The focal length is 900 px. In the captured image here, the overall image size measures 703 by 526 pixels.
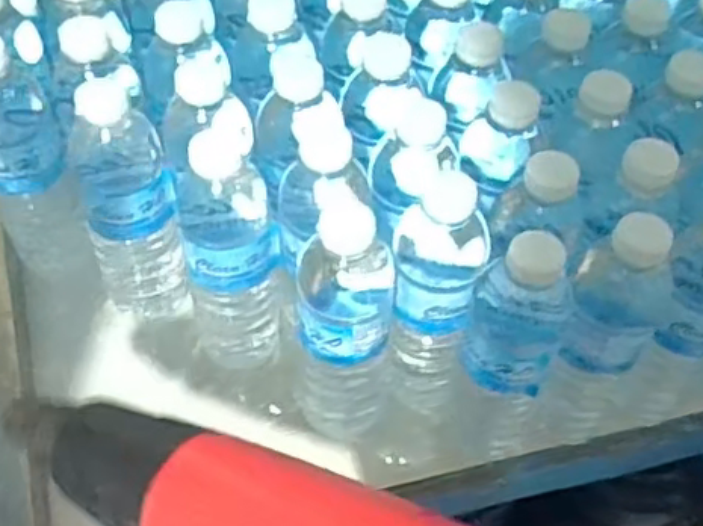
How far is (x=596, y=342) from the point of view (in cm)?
53.5

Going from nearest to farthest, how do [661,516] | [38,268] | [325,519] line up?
[325,519]
[38,268]
[661,516]

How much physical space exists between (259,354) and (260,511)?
0.334 metres

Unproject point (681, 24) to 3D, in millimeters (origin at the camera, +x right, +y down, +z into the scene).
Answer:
(239, -172, 666)

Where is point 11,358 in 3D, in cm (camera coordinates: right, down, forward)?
(-23.9, 6.8, 62.6)

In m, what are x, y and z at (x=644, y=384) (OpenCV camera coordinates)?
(0.201, 0.084, 0.614)

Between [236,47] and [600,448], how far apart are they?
0.391 metres

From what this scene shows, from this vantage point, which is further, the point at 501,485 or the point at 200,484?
the point at 501,485

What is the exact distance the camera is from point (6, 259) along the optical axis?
0.687m

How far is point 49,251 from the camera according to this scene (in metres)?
0.703

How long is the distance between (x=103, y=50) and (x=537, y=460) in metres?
0.413

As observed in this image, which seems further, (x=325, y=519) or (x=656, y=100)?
(x=656, y=100)

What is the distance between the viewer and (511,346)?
53.6 centimetres

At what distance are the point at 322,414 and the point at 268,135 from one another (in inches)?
8.01

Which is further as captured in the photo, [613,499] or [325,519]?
[613,499]

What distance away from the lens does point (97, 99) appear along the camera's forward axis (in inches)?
21.88

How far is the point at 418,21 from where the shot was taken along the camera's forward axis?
2.164ft

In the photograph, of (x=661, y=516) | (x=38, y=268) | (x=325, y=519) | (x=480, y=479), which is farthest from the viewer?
(x=661, y=516)

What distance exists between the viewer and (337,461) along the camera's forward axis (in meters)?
0.631

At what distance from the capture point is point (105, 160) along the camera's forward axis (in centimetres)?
57.9

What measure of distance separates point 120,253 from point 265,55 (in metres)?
0.177

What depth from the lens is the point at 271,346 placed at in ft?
2.235

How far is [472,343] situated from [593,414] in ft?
0.473
